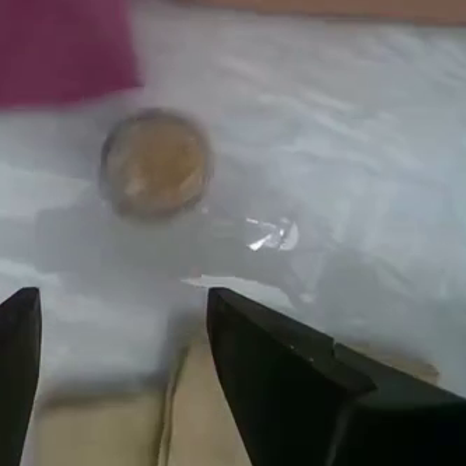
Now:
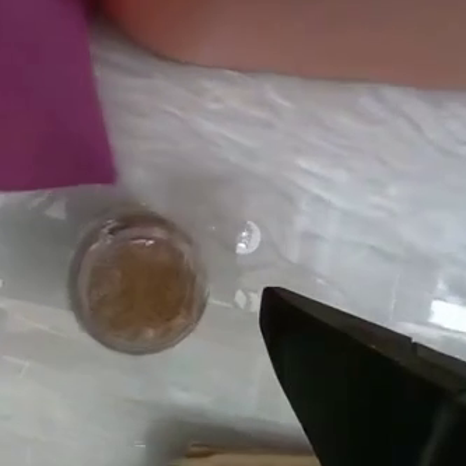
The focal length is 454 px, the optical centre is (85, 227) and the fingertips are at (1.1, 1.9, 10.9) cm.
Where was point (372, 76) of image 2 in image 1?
[370, 10]
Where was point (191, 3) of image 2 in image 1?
out of view
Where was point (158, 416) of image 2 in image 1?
[176, 314]
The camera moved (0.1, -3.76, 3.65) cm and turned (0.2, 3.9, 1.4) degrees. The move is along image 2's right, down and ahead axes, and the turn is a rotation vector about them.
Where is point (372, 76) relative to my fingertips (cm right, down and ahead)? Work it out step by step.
Same point in image 1: (370, 10)
Lens distortion: small
Without the rotation = (370, 10) rotated by (-0.2, -3.9, -1.4) degrees = (323, 14)
Disparity in y = 14 − 76 = -62 px
Pixels from centre = 14 − 227 = -213 px
Depth = (focal length × move down − pixels from centre × move ahead) / disparity = (454 × (-3.76) − (-213) × 3.65) / (-62) = (-1707.04 − (-777.45)) / (-62) = -929.59 / (-62) = 15.0 cm
Right of the camera ≈ 9.6 cm
Down from the camera ≈ -5.1 cm
From the fingertips = (right, down, depth) − fingertips = (9.6, -5.1, 15.0) − (1.1, 1.9, 10.9) = (8.5, -7.0, 4.1) cm
Between the fingers? no
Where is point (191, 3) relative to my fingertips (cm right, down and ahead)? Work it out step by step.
Same point in image 1: out of view, so can't triangulate
Depth by eye ≈ 11.1 cm
Right of the camera = (x − centre x) × depth / focal length = (191 − 85) × 11.1 / 454 = 2.6 cm
Down from the camera = (y − centre y) × depth / focal length = (3 − 227) × 11.1 / 454 = -5.5 cm
From the fingertips = (right, down, depth) − fingertips = (2.6, -5.5, 11.1) − (1.1, 1.9, 10.9) = (1.5, -7.4, 0.2) cm
Between the fingers? no
